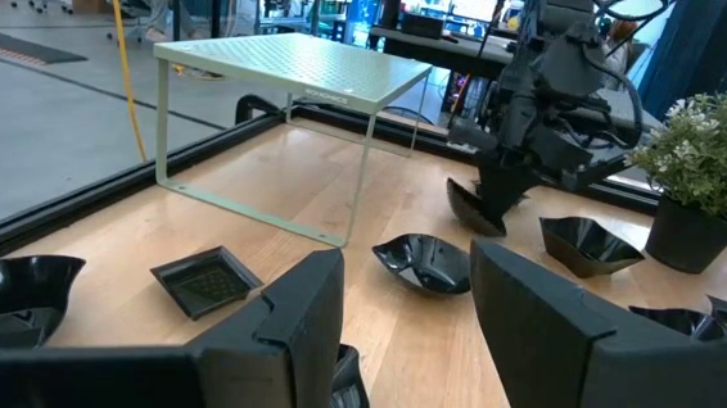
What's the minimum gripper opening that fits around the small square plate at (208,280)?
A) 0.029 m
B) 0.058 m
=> B)
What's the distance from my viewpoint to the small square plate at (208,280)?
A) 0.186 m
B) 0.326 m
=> B)
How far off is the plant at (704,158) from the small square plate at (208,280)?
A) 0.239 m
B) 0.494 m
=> B)
